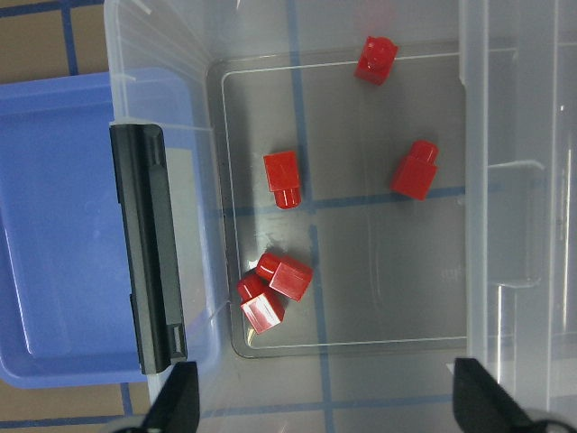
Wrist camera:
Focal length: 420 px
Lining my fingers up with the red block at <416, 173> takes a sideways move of 10.6 centimeters right.
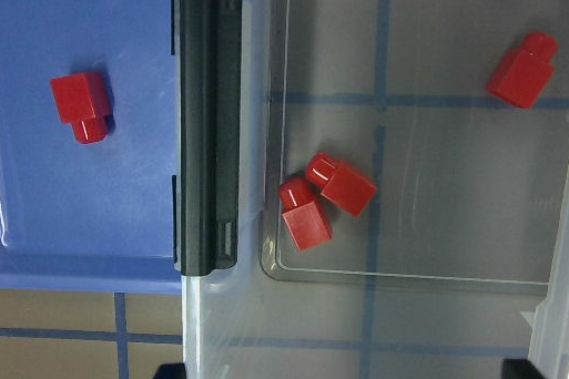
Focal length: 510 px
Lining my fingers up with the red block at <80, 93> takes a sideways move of 19.4 centimeters left.
